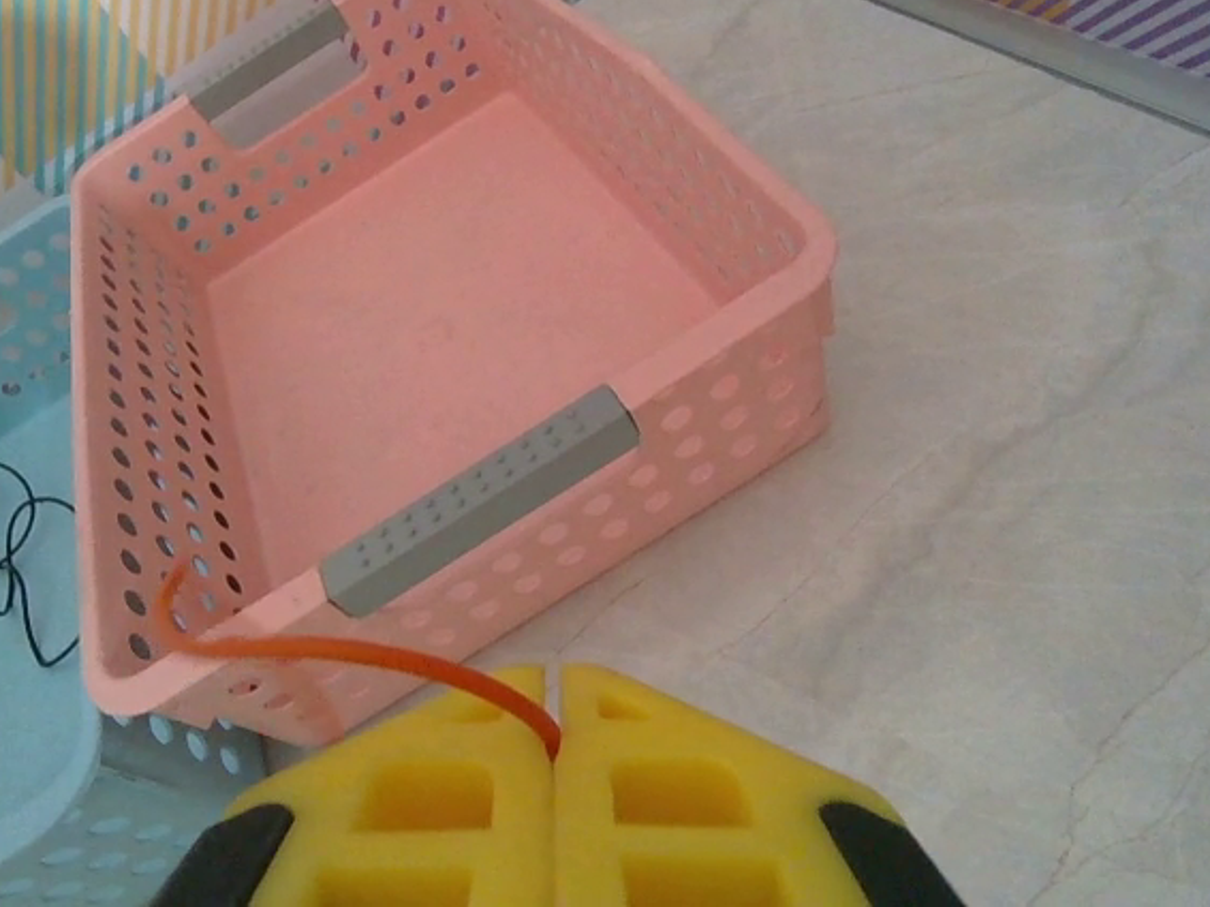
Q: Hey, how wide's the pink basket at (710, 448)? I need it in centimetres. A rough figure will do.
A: About 21 cm
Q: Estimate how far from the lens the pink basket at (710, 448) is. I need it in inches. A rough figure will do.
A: About 9 in
